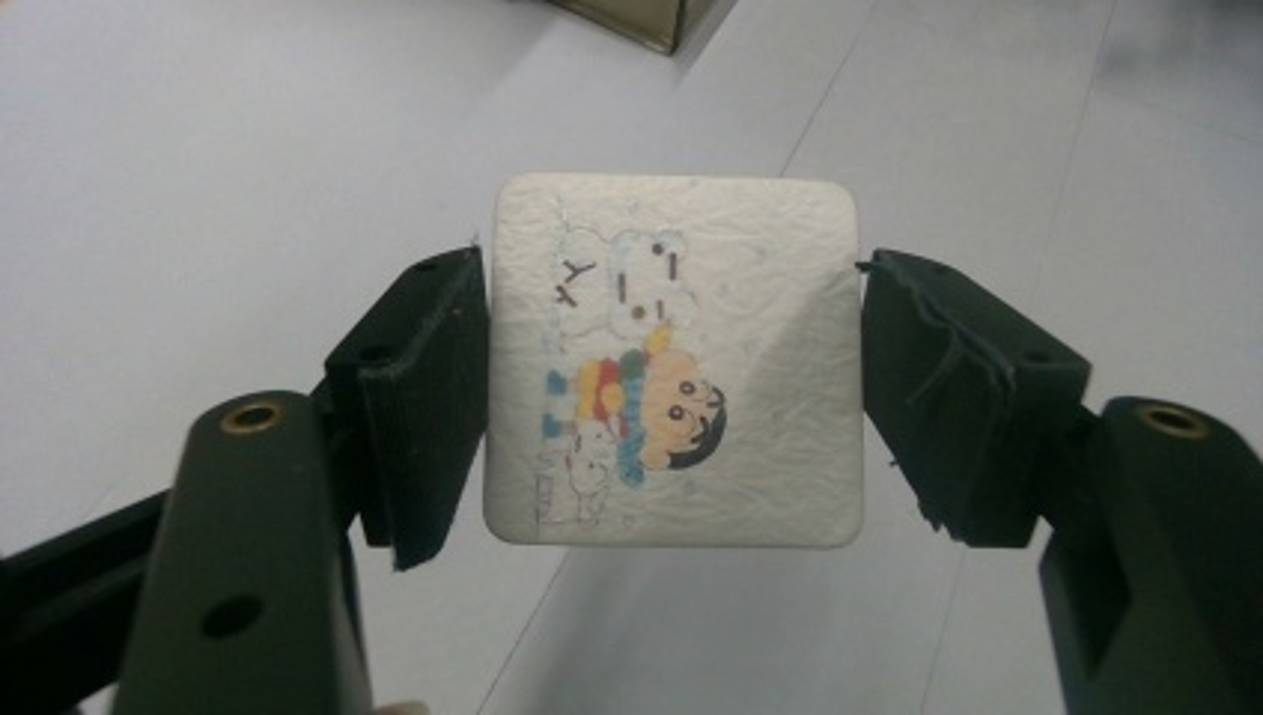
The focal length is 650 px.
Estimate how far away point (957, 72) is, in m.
0.262
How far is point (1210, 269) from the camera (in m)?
0.220
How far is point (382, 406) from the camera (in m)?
0.070
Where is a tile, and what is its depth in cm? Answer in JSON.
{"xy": [1181, 52], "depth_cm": 27.6}
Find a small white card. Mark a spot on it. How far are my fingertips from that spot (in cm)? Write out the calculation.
Where the fingertips would meet: at (660, 329), depth ≈ 10.8 cm
Small white card: at (677, 427), depth ≈ 9.0 cm
Ahead = object depth − fingertip depth = 9.0 − 10.8 = -1.8 cm
Right of the fingertips ≈ 0.2 cm
Down from the fingertips ≈ 1.4 cm
Total distance = √(ahead² + right² + down²) = √((-1.8)² + 0.2² + 1.4²) = 2.3 cm
